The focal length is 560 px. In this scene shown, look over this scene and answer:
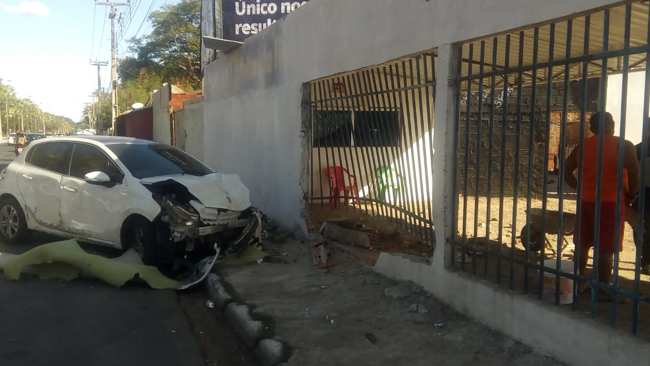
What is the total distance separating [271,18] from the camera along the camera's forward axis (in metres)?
16.3

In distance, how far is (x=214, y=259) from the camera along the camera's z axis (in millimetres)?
6628

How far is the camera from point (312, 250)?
723 cm

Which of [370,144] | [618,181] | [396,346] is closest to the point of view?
[618,181]

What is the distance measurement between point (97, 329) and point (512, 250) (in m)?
3.61

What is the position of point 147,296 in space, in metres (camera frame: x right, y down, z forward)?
(-1.92, 1.23, 6.06)

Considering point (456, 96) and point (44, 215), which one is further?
point (44, 215)

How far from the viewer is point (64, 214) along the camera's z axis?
24.6 feet

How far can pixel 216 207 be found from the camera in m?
6.66

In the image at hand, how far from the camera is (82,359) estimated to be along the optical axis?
14.1 ft

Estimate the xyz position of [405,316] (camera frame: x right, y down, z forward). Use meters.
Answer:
(0.73, 1.20, 5.03)

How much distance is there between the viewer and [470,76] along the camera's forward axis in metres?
4.67

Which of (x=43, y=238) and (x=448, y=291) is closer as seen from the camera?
(x=448, y=291)

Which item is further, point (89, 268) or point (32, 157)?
point (32, 157)

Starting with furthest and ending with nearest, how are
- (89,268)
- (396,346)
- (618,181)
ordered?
(89,268) → (396,346) → (618,181)

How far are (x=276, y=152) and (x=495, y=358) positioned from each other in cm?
606

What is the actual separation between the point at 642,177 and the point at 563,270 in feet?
3.63

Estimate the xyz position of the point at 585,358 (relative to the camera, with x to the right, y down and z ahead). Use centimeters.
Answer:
(168, 113, 359)

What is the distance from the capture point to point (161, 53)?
42.2 metres

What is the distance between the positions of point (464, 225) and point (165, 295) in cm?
336

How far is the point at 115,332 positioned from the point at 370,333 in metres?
2.23

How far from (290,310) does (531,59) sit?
5.10 m

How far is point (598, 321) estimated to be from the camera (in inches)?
143
